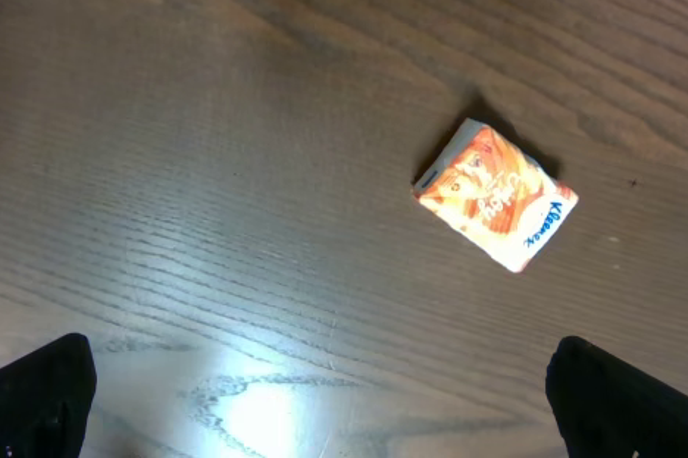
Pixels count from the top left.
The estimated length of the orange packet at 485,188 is 2.9 inches.
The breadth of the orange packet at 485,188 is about 2.0 inches.
